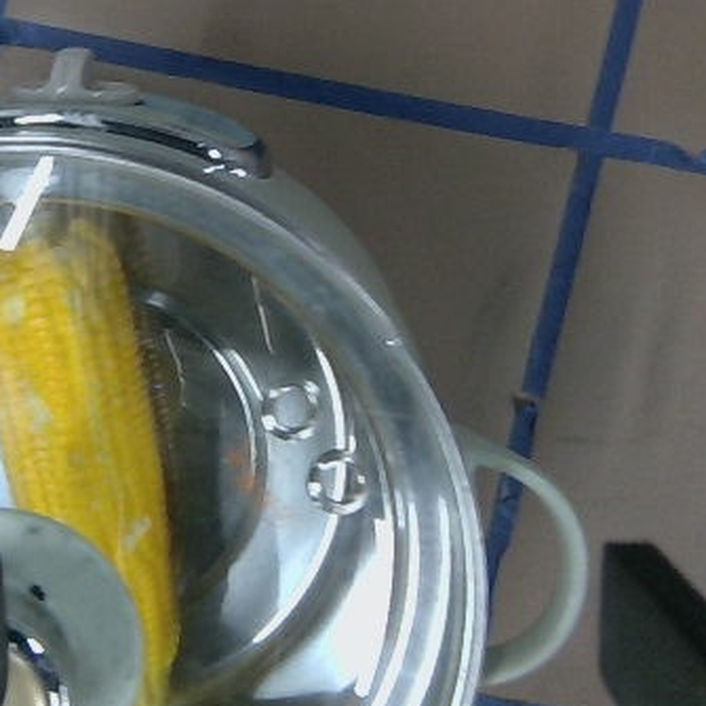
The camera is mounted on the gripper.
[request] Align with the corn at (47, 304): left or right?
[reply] I'm going with left.
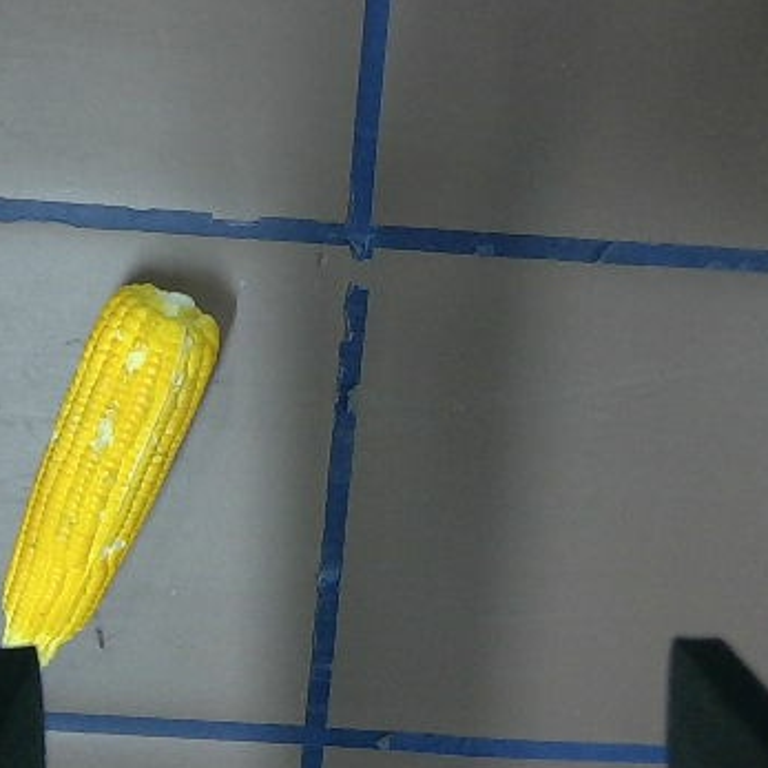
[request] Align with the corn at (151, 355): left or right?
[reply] I'm going with left.
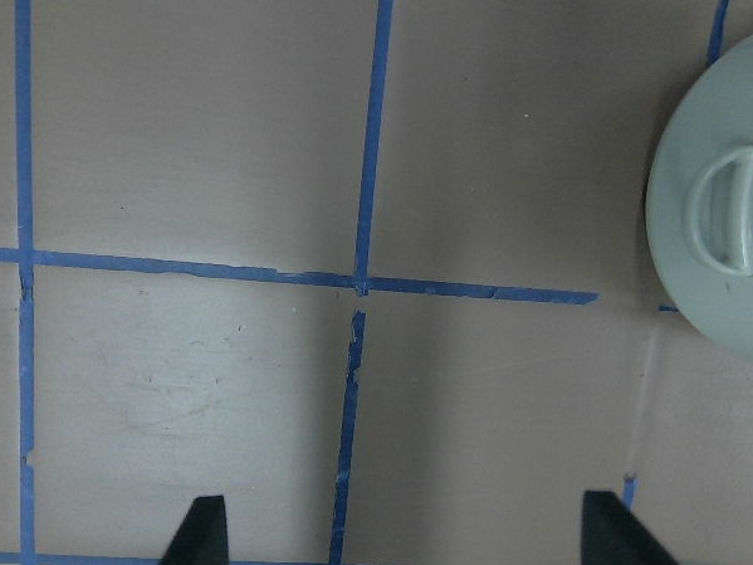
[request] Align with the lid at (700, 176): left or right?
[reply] I'm going with right.
